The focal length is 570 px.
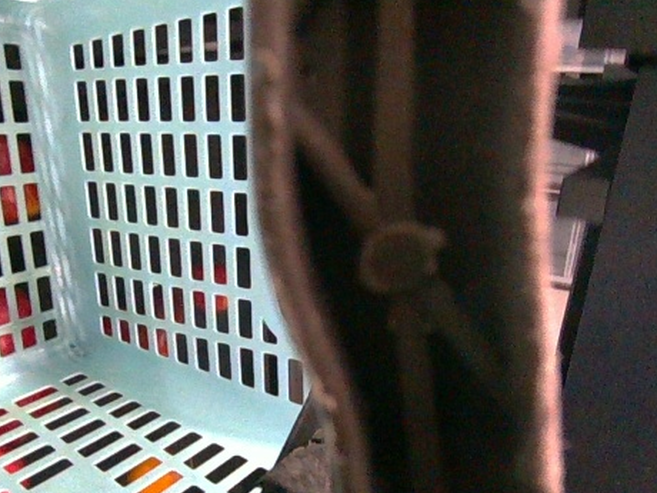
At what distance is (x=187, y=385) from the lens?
0.31m

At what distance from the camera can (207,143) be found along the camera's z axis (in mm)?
279

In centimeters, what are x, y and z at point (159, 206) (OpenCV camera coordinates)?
(-8.9, -2.1, 29.9)

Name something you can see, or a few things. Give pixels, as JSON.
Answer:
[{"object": "blurred brown ribbed handle", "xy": [412, 263]}]

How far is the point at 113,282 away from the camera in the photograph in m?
0.33

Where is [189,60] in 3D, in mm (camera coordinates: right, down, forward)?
(-67, -89, 276)

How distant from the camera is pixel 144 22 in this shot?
10.82 inches

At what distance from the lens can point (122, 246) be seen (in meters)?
0.32

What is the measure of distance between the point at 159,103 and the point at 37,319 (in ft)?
0.49

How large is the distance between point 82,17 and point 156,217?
106mm

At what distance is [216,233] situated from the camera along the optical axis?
0.953 feet

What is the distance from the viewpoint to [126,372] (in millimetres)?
320

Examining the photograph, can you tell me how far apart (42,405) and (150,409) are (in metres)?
0.06

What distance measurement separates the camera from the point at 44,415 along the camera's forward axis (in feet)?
0.94

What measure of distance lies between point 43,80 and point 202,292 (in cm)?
14.3
